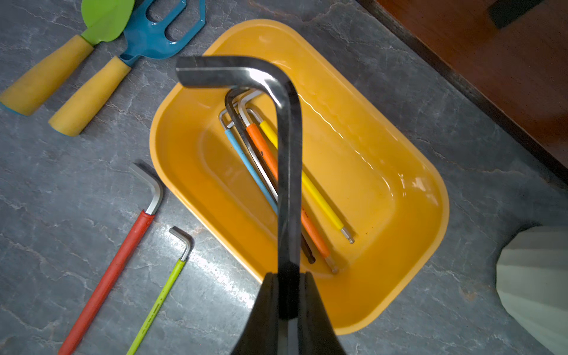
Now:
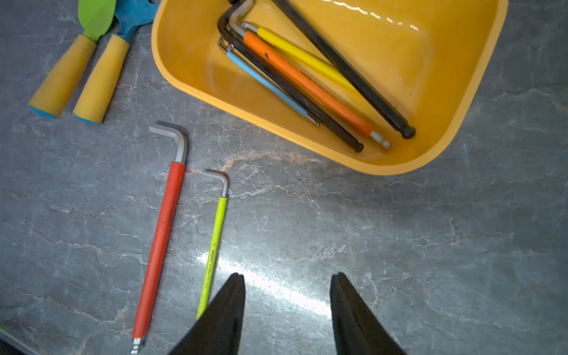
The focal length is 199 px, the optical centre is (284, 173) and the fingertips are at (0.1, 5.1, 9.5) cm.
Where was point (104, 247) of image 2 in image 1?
[48, 258]
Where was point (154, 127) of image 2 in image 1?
[133, 168]
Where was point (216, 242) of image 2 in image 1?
[163, 297]
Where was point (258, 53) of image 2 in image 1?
[255, 146]
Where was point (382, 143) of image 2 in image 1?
[332, 267]
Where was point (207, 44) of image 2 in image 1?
[210, 111]
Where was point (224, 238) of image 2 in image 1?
[172, 293]
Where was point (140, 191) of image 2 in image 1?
[102, 219]
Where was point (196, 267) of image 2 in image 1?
[139, 309]
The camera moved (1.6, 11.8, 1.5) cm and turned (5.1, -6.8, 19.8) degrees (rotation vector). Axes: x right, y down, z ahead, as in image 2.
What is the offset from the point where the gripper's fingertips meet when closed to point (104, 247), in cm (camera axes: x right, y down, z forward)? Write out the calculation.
Match in image 1: (48, 258)
Lens distortion: small
Without the rotation = (48, 258) rotated by (-5.1, 6.8, -19.8) degrees = (128, 337)
Disparity in y = 337 - 247 = 90 px
Pixels from centre = 337 - 173 = 164 px
Depth = (focal length * move down - pixels from centre * move ahead) / disparity = (199 * 11.8 - 164 * 1.5) / 90 = (2348.2 - 246) / 90 = 2102.2 / 90 = 23.4 cm
Right of the camera: about -21.2 cm
Down from the camera: about 8.1 cm
Offset = (right, down, depth) - fingertips = (-21.2, 8.1, 23.4) - (0.1, 5.1, 9.5) = (-21.3, 3.0, 13.9) cm
Would the fingertips close on that exact spot? no
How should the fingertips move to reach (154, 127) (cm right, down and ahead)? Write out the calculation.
Match in image 1: (133, 168)
Lens distortion: small
Without the rotation = (133, 168) rotated by (-5.1, 6.8, -19.8) degrees = (175, 229)
Disparity in y = 229 - 127 = 102 px
Pixels from centre = 229 - 173 = 56 px
Depth = (focal length * move down - pixels from centre * move ahead) / disparity = (199 * 11.8 - 56 * 1.5) / 102 = (2348.2 - 84) / 102 = 2264.2 / 102 = 22.2 cm
Right of the camera: about -14.5 cm
Down from the camera: about -4.9 cm
Offset = (right, down, depth) - fingertips = (-14.5, -4.9, 22.2) - (0.1, 5.1, 9.5) = (-14.6, -10.0, 12.7) cm
Would the fingertips close on that exact spot? no
